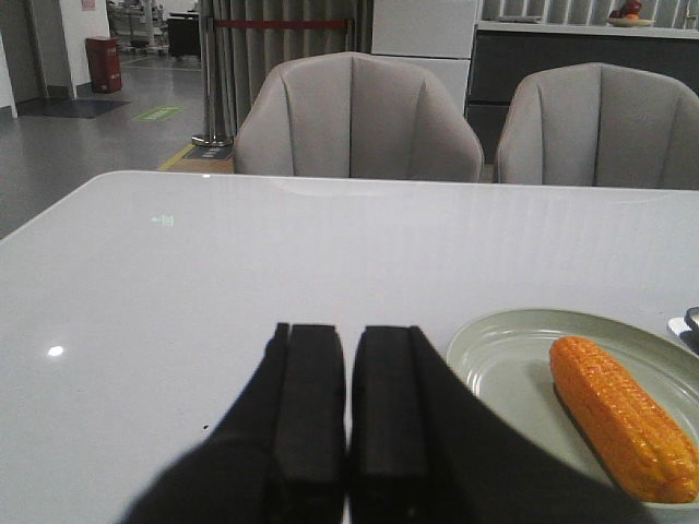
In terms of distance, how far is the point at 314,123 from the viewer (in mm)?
1101

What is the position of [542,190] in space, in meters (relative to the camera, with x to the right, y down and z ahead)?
(0.302, -0.074, 0.847)

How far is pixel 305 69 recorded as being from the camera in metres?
1.093

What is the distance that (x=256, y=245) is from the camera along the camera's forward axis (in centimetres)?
62.1

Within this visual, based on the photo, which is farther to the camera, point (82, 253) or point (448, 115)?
point (448, 115)

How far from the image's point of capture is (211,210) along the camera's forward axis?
70.7 cm

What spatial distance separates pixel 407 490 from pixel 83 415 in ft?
1.149

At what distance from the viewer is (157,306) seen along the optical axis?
489 millimetres

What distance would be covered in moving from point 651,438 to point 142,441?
300 mm

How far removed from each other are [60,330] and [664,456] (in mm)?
441

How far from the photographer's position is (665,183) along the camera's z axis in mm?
1104

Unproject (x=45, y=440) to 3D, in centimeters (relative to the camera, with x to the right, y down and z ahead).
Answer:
(-19.1, 12.7, 33.8)

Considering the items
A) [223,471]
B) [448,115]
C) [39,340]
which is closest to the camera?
[223,471]

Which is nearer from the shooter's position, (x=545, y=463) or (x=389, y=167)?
(x=545, y=463)

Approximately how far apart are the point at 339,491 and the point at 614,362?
0.338 m

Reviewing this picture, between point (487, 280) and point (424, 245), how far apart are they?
4.06 inches

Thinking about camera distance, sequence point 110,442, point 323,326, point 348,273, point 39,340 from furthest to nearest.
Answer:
point 348,273
point 39,340
point 110,442
point 323,326

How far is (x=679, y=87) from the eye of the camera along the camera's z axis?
1106mm

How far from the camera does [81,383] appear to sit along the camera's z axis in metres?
0.389

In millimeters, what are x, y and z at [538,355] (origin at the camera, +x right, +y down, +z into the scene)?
(148, 93, 424)

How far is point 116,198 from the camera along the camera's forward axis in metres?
0.711

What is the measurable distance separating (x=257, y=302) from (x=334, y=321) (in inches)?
3.09
